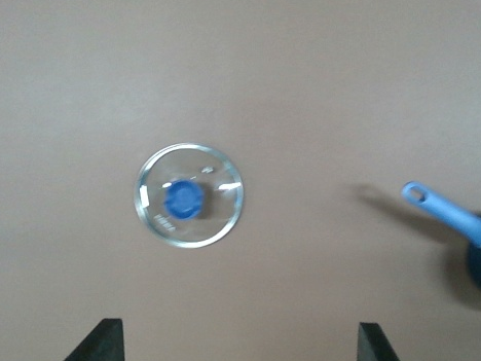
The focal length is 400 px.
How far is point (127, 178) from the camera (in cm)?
65.4
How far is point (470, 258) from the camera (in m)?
0.66
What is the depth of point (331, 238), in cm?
67.1
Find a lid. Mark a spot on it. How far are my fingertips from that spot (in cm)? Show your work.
Where the fingertips would meet: pixel (241, 345), depth ≈ 16.4 cm
Lid: pixel (189, 195), depth ≈ 60.8 cm
Ahead = object depth - fingertip depth = 60.8 - 16.4 = 44.4 cm
Right of the fingertips ≈ -10.6 cm
Down from the fingertips ≈ -6.0 cm
Total distance = √(ahead² + right² + down²) = √(44.4² + (-10.6)² + (-6.0)²) = 46.0 cm
